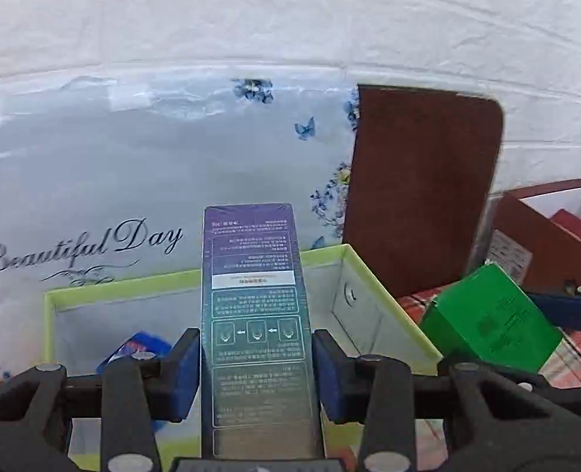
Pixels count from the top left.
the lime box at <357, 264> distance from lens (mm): 403
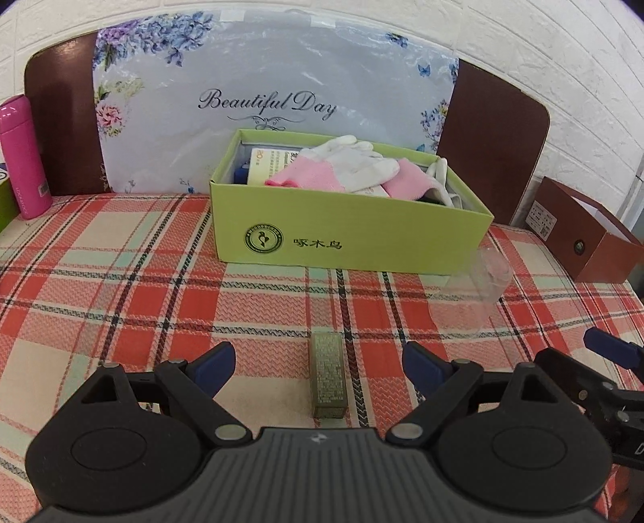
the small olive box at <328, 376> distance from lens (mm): 196
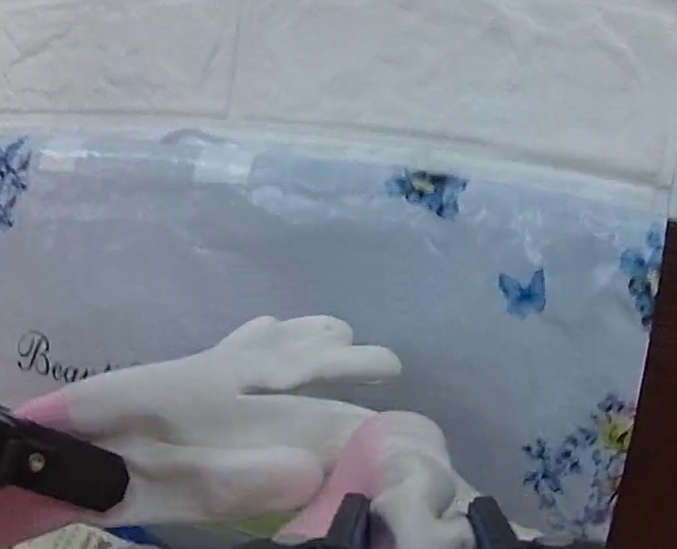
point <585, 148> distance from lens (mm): 259
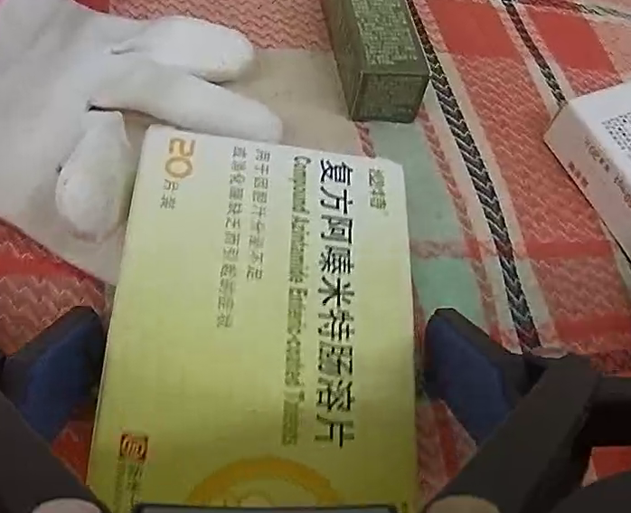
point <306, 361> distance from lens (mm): 131
